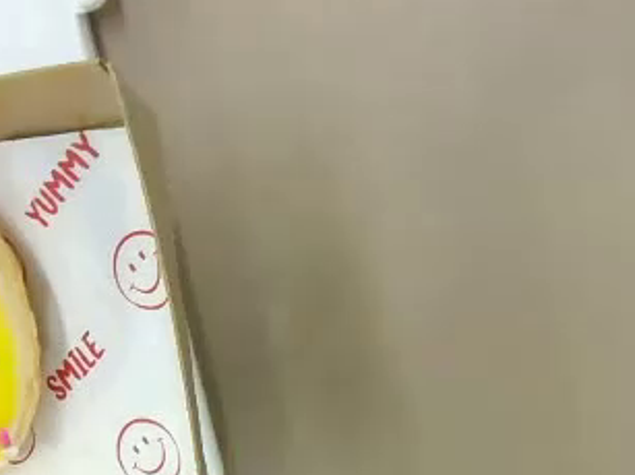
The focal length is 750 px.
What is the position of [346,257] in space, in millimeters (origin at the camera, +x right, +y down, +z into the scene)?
(14, 9, 357)

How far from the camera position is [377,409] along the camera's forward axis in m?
0.36

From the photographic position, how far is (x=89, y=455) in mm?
161

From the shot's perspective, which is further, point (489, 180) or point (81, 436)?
point (489, 180)

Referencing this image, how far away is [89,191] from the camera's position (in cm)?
15.6

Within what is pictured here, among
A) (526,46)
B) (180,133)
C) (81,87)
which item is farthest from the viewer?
(180,133)

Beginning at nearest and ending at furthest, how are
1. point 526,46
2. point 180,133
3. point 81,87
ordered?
point 81,87 → point 526,46 → point 180,133

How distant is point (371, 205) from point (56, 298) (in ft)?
0.70

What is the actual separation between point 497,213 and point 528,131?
0.134ft

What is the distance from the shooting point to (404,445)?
0.36 metres

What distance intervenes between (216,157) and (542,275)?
0.542 feet

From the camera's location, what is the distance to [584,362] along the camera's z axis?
34.5 cm

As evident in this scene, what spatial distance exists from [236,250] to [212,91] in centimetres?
7.9

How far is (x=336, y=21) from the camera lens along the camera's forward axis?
34.2cm

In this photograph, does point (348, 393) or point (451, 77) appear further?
point (348, 393)

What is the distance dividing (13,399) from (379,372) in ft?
0.79

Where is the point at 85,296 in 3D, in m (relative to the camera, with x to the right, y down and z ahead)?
(-0.050, 0.013, 0.158)

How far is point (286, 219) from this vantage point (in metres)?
0.36

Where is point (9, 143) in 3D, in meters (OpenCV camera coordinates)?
(-0.068, -0.022, 0.158)

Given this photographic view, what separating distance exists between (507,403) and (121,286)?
0.25 m

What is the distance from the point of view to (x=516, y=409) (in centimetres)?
35.3

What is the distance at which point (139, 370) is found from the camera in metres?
0.16

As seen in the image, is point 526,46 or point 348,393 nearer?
point 526,46
